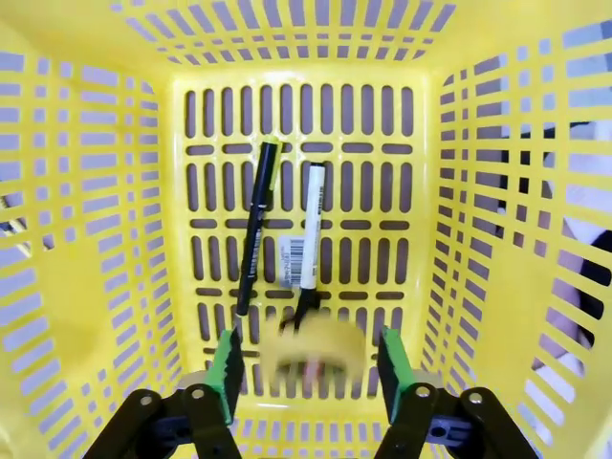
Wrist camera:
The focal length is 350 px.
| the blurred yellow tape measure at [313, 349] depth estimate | 21.4 centimeters. |
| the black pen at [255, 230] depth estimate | 23.5 centimeters. |
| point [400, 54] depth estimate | 19.4 centimeters. |
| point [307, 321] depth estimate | 23.6 centimeters. |
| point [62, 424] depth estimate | 12.6 centimeters. |
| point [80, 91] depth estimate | 14.2 centimeters. |
